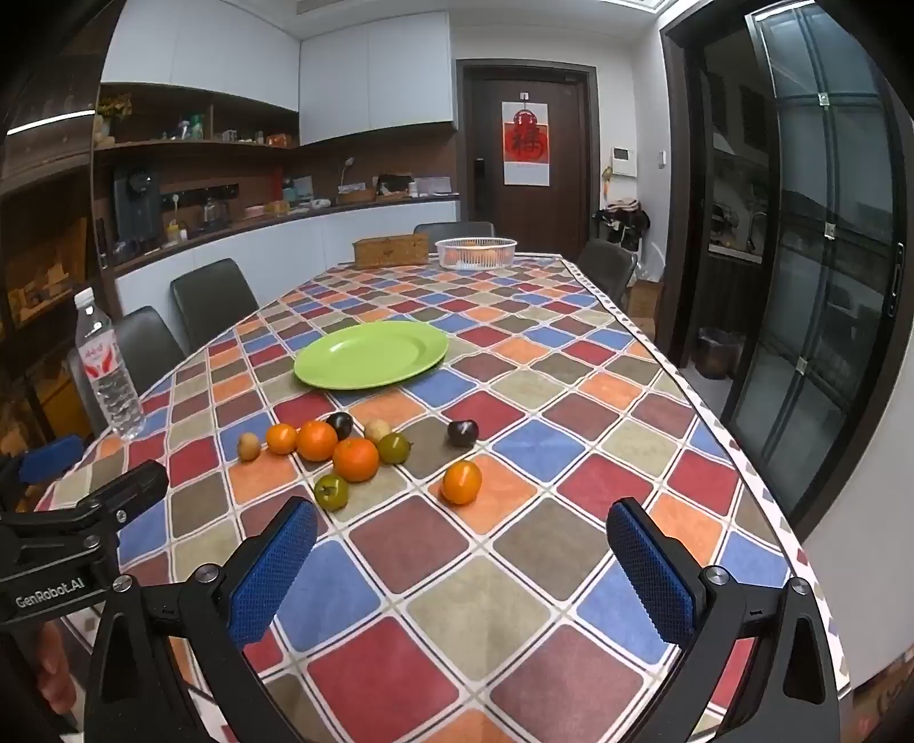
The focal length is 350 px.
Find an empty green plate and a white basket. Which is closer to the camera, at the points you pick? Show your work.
Empty green plate: pixel (370, 355), depth ≈ 49.6 cm
White basket: pixel (476, 253), depth ≈ 98.4 cm
Depths: 49.6 < 98.4
Closer to the camera: empty green plate
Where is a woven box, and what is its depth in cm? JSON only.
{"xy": [390, 250], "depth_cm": 110.1}
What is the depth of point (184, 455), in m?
0.31
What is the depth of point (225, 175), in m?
1.43
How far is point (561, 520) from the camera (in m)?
0.25
